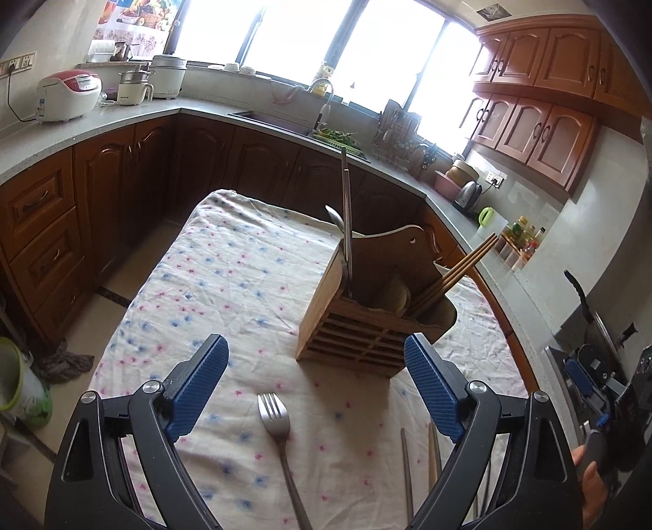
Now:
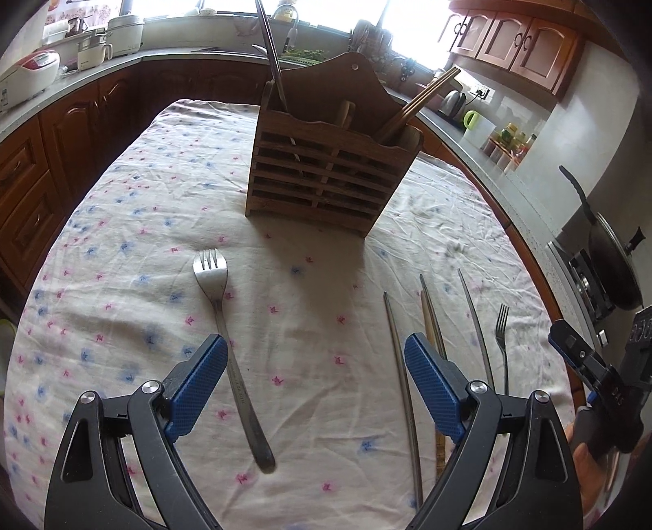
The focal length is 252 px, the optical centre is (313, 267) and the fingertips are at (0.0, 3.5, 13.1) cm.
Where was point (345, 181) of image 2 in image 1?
[386, 347]
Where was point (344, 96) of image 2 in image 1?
[396, 263]
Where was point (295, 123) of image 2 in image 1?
[359, 309]
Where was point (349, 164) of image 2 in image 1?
[394, 338]
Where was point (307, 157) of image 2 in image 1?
[360, 332]
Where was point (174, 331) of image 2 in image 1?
[247, 465]
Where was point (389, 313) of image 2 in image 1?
[404, 444]
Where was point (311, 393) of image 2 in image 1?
[346, 504]
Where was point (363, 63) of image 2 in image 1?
[420, 237]
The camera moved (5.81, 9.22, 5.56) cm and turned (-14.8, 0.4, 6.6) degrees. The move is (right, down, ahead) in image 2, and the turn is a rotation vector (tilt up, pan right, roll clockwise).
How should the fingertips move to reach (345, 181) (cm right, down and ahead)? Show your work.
Same point in image 1: (386, 347)
Lens distortion: too large to triangulate
Depth ≈ 23.2 cm
Right of the camera ≈ 3.1 cm
Down from the camera ≈ -8.3 cm
From the fingertips = (right, down, depth) − fingertips = (3.1, -8.3, 23.2) − (0.0, 3.5, 13.1) = (3.1, -11.8, 10.1) cm
Between the fingers? no
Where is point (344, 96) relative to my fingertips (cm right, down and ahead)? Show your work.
Same point in image 1: (396, 263)
Lens distortion: too large to triangulate
Depth ≈ 21.0 cm
Right of the camera ≈ 3.1 cm
Down from the camera ≈ -17.3 cm
From the fingertips = (right, down, depth) − fingertips = (3.1, -17.3, 21.0) − (0.0, 3.5, 13.1) = (3.1, -20.8, 7.9) cm
Between the fingers? no
